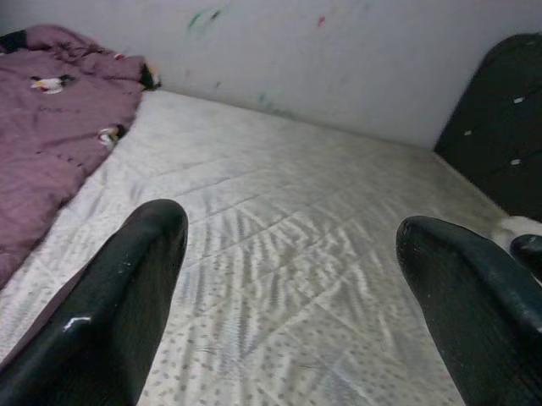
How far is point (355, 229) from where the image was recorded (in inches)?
33.14

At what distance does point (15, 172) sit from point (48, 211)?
12.6 cm

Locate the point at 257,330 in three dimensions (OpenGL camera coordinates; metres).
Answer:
(-0.024, -0.195, -0.527)

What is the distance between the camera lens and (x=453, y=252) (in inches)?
2.95

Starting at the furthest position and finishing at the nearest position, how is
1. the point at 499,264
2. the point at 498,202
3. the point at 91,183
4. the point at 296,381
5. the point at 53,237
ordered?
the point at 498,202, the point at 91,183, the point at 53,237, the point at 296,381, the point at 499,264

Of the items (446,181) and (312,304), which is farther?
(446,181)

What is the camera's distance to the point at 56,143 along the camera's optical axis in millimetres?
757

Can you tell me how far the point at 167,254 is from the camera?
85 mm

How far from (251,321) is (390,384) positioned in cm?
22.5

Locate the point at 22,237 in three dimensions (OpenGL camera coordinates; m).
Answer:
(-0.385, -0.053, -0.528)

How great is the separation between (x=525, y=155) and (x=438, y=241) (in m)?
1.361

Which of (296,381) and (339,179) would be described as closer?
(296,381)

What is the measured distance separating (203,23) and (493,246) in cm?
134.5

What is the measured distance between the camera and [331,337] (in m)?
0.552

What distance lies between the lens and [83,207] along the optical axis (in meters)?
0.655

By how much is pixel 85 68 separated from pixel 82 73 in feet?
0.086

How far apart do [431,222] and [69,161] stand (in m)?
0.792

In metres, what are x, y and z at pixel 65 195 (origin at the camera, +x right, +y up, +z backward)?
(-0.389, 0.014, -0.646)

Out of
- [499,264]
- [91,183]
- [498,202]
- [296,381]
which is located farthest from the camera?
[498,202]

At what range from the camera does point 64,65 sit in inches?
42.41

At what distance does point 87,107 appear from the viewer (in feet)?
3.039

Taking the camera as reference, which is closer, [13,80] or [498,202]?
[13,80]

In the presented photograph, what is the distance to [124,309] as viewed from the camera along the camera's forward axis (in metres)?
0.063
